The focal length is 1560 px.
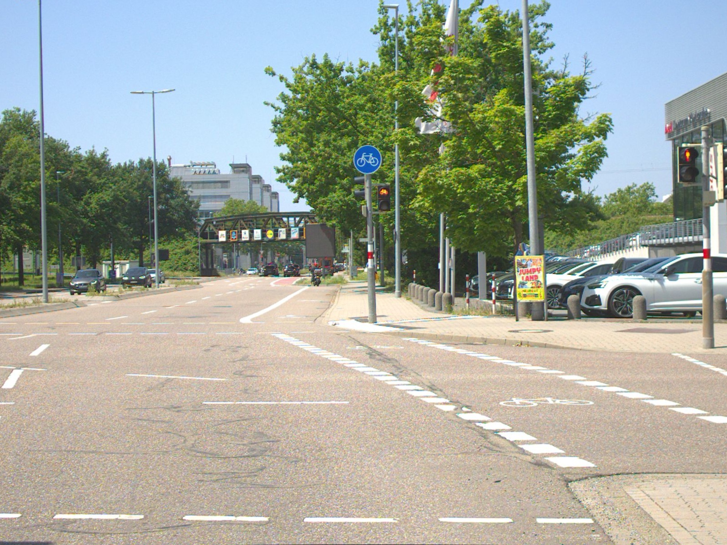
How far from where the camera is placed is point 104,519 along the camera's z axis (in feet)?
28.3

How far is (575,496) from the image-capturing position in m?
9.35

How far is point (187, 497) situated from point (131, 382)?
836 cm

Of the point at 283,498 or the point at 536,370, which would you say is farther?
the point at 536,370

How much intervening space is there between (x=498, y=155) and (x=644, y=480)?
24315 mm

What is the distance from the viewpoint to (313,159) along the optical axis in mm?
68933

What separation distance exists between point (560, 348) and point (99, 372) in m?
8.08

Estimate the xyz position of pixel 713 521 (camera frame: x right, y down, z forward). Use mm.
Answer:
(1926, 1363, 8585)

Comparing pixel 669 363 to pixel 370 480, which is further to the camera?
pixel 669 363

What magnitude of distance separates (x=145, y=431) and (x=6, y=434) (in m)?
1.11

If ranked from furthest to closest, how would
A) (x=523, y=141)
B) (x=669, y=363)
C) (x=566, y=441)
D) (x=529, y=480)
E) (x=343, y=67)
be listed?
(x=343, y=67) > (x=523, y=141) > (x=669, y=363) > (x=566, y=441) > (x=529, y=480)

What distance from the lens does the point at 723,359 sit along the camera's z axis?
2093 centimetres

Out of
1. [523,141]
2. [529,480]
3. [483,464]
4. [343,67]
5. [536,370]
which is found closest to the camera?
[529,480]

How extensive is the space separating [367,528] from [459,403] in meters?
6.50

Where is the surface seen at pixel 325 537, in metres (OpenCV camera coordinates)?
(-0.20, 1.38, 8.15)

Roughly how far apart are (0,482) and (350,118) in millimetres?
55606

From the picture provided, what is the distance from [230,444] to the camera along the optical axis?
11886mm

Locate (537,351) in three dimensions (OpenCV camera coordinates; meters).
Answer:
(2.57, 1.16, 22.98)

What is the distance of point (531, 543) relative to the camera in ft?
26.2

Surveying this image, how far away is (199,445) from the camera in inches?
467

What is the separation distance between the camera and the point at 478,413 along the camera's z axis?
550 inches

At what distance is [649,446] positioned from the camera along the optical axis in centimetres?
1173

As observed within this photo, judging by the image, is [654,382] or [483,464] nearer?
[483,464]
